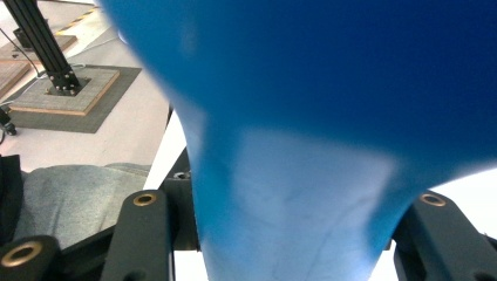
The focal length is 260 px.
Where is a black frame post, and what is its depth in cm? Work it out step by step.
Location: (45, 49)
Endpoints: (34, 50), (54, 38)
Apparent size = sqrt((54 - 34)**2 + (50 - 38)**2) = 23 px
Physical size ~ 10.6 cm
Depth = focal length * physical size / apparent size = 260 * 10.6 / 23 = 119.8 cm
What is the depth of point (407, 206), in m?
0.06
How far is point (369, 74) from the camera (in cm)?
3.7
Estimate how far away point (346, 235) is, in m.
0.06
